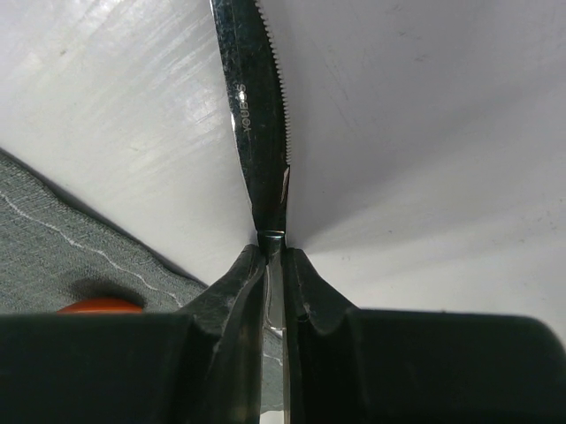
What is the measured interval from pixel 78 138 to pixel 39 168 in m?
0.023

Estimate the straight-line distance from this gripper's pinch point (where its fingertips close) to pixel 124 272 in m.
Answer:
0.075

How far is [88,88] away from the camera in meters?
0.095

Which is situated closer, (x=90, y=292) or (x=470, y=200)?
(x=470, y=200)

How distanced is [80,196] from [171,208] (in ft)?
0.109

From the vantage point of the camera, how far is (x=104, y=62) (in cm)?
9.0

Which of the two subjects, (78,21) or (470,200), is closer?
(78,21)

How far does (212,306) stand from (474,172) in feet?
0.314

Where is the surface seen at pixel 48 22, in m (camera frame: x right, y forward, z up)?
(-0.056, 0.082, 0.045)

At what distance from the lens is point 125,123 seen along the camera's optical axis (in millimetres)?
103

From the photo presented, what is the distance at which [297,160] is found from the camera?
0.114m

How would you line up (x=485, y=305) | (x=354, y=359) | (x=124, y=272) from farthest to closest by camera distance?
(x=485, y=305)
(x=124, y=272)
(x=354, y=359)

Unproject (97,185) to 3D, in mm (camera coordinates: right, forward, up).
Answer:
(-65, 123, 9)

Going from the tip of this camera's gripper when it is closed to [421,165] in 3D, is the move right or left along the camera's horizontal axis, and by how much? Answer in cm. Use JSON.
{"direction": "right", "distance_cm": 4.9}

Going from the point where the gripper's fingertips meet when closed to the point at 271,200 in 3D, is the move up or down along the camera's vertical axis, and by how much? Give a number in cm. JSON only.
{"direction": "up", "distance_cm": 2.2}

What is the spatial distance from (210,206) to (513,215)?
11.6 cm

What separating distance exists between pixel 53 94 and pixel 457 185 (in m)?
0.130

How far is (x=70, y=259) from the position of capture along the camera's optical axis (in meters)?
0.159

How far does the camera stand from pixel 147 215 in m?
0.136

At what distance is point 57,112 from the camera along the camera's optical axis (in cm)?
10.1

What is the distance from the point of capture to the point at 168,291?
17.9 centimetres

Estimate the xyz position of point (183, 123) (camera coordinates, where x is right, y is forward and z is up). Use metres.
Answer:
(-0.029, 0.103, 0.026)

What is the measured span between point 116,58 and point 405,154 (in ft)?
0.288

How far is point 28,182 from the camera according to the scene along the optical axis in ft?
0.392

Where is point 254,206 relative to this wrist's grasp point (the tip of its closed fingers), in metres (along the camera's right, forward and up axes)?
(-0.007, -0.025, 0.020)

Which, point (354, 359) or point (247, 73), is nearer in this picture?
point (354, 359)

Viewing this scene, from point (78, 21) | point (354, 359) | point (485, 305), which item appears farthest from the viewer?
point (485, 305)
